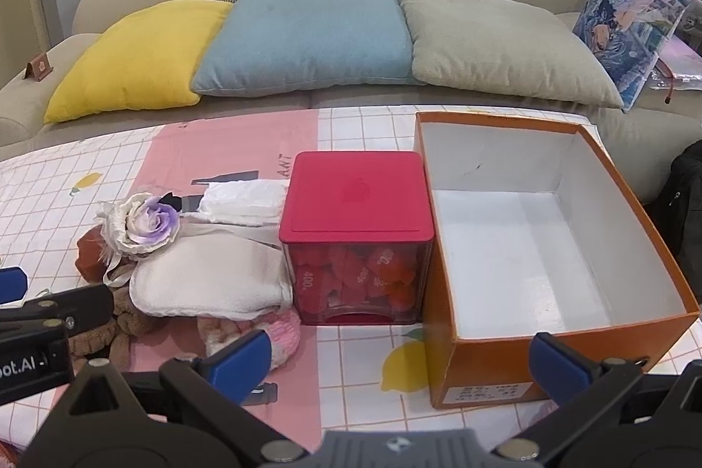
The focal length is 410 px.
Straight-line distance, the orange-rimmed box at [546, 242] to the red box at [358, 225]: two hundred sixty-seven millimetres.
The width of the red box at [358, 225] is one hundred sixteen millimetres.
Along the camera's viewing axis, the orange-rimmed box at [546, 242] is four hundred seventy-four millimetres out.
